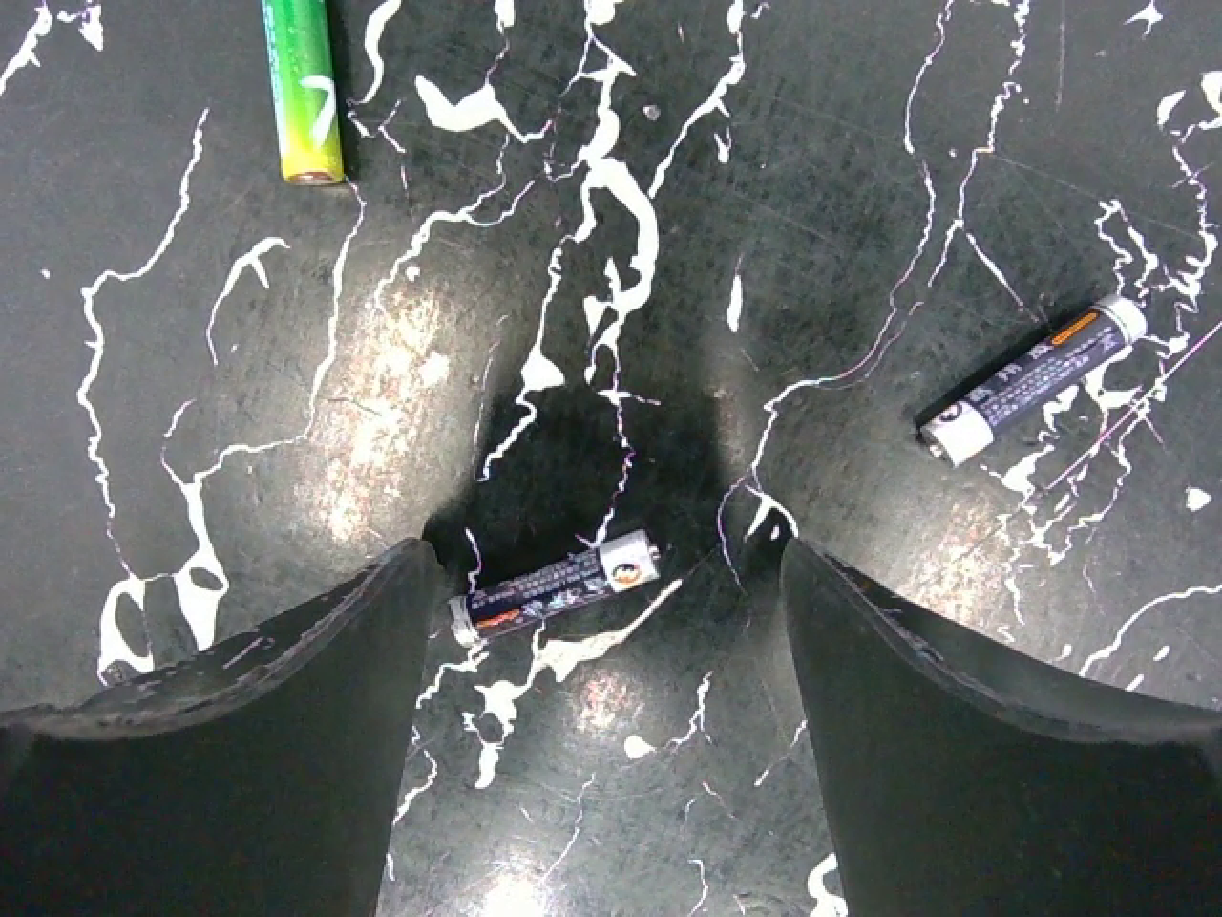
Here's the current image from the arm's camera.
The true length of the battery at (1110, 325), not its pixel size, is 0.044 metres.
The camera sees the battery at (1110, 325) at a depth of 0.134 metres.
